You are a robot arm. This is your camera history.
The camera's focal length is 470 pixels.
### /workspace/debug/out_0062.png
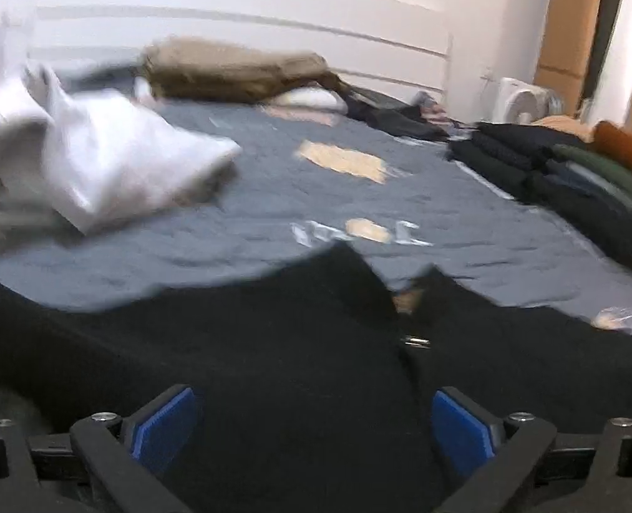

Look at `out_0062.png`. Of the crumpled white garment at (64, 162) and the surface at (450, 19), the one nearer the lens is the crumpled white garment at (64, 162).
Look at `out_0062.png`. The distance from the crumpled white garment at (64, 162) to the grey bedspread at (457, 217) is 23 in.
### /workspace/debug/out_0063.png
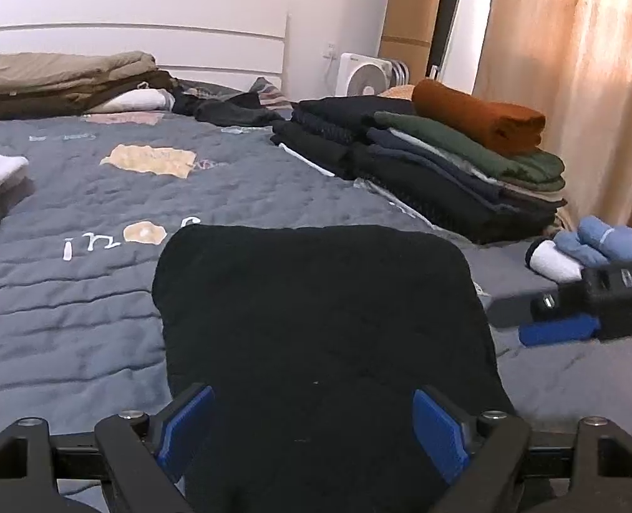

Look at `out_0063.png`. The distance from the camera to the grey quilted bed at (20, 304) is 14 in.
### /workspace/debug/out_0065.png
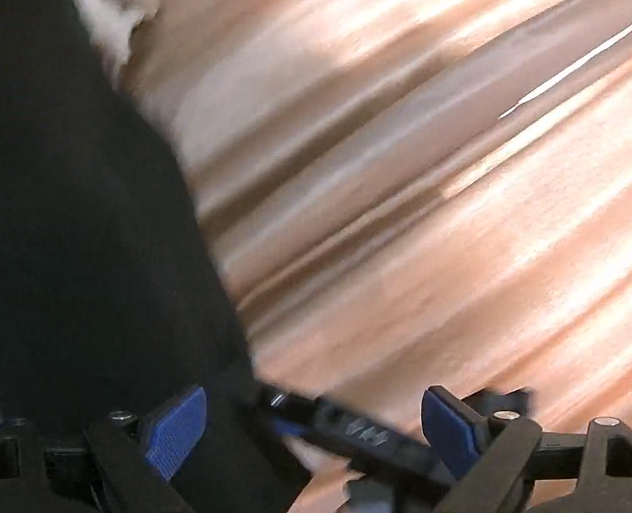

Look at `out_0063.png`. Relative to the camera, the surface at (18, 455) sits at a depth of 3 in.
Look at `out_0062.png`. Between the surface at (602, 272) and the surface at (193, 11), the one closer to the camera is the surface at (602, 272).
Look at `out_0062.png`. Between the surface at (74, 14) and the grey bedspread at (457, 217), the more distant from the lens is the surface at (74, 14).
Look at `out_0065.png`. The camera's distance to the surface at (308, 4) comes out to 43 in.
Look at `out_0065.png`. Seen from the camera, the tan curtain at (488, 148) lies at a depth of 36 in.
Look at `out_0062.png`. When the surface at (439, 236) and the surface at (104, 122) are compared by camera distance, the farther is the surface at (439, 236).
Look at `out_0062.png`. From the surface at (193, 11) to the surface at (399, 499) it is 67 in.
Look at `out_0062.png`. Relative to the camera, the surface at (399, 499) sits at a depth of 9 in.
